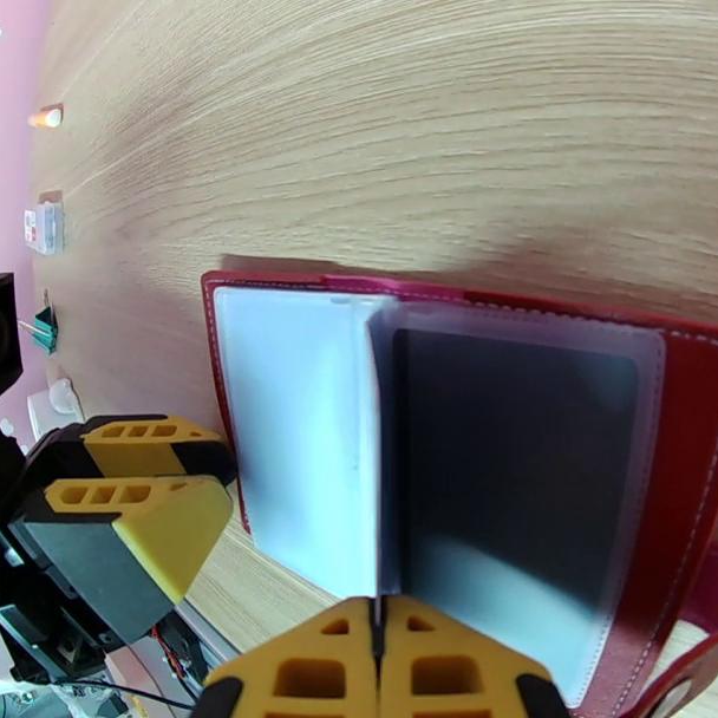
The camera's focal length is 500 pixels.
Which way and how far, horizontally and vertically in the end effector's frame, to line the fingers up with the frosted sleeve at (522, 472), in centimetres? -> Aligning the claw with the frosted sleeve at (522, 472) in the end effector's frame takes 2.7 cm right and 2.4 cm up.
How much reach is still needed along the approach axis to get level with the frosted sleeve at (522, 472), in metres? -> Roughly 0.016 m ahead of the tips.
